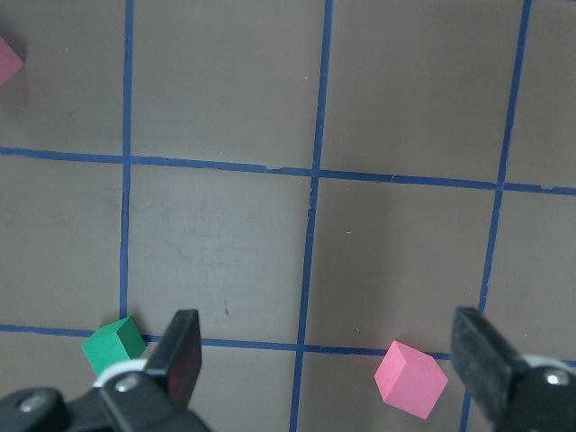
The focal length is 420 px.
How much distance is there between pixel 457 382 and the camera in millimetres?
580

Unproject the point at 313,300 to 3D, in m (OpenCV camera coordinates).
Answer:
(0.024, 0.114, 0.559)

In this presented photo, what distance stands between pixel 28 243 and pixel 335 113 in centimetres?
42.6

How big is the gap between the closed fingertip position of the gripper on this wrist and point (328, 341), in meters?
0.43

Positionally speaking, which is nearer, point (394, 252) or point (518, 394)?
point (518, 394)

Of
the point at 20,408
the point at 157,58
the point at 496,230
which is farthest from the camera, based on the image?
the point at 496,230

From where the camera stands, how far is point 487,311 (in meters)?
0.57

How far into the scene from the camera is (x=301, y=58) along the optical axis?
51.3 centimetres

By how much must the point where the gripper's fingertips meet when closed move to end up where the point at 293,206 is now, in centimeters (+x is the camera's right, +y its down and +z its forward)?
(-1.3, -4.9, 38.1)

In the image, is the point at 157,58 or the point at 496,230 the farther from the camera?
the point at 496,230

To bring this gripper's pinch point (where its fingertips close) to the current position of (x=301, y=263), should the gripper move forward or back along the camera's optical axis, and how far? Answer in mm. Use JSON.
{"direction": "forward", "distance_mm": 392}

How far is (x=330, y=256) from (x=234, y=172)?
165 millimetres

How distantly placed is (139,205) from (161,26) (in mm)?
220

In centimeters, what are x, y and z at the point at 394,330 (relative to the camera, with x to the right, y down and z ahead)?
(13.4, 15.7, 56.7)

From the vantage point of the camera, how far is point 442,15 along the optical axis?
50.9cm

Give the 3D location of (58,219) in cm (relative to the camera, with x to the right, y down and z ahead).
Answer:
(-30.2, 0.6, 53.6)

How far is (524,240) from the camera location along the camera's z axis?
21.77 inches

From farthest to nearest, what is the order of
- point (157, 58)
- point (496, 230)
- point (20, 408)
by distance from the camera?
point (496, 230) > point (157, 58) > point (20, 408)

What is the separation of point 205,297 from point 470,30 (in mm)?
473

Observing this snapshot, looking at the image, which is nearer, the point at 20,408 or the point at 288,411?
the point at 20,408

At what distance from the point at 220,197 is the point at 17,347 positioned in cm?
34.2

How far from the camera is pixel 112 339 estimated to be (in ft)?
1.68

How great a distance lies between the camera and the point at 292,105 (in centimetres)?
52.1

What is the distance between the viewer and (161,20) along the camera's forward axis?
0.50 m

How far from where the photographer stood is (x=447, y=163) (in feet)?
1.76

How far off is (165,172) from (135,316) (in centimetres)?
19.6

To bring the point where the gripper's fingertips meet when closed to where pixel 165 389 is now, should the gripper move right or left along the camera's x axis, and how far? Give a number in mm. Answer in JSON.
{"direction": "left", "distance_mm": 45}
